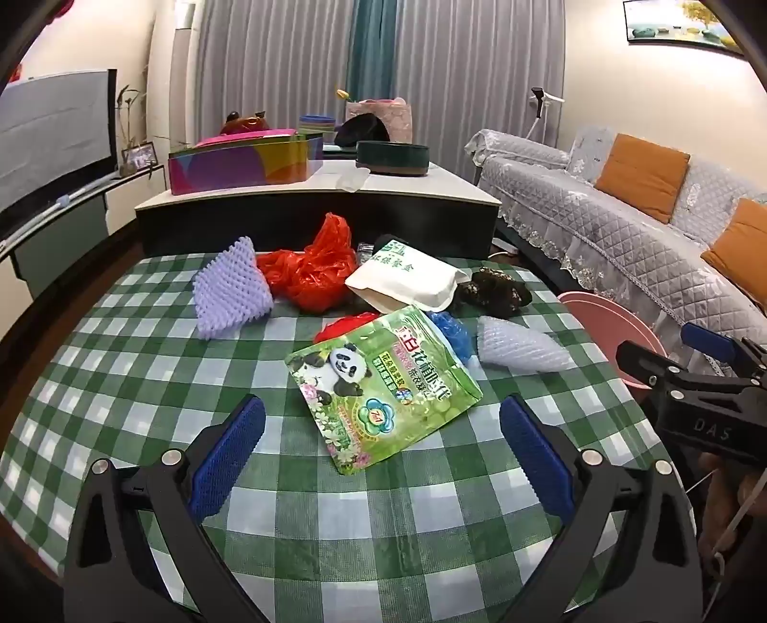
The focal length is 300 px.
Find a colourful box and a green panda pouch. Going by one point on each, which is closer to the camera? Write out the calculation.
Colourful box: pixel (273, 158), depth: about 36.6 cm
Green panda pouch: pixel (382, 386), depth: about 21.3 cm
Depths: 21.3 < 36.6
Answer: green panda pouch
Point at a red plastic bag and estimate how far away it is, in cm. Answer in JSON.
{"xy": [310, 278], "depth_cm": 29.2}
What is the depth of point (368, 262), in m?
0.30
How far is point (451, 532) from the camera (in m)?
0.14
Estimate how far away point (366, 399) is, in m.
0.20
